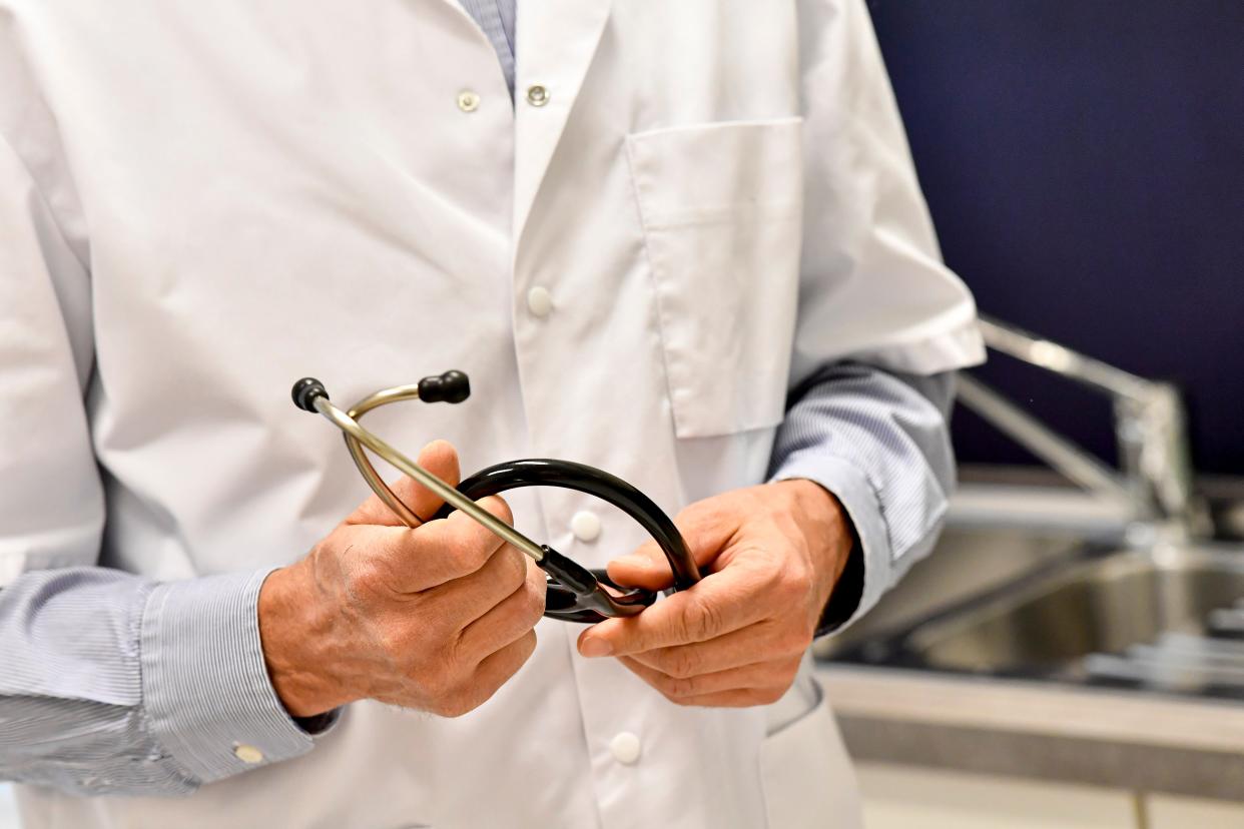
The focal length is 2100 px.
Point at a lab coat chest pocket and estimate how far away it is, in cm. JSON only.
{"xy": [721, 265], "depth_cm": 102.1}
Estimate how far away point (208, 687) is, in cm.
90.3
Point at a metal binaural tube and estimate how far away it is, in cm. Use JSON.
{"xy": [417, 474], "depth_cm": 76.5}
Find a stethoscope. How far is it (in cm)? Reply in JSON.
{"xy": [494, 480], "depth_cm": 83.1}
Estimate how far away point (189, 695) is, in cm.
90.6
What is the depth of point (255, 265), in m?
0.933
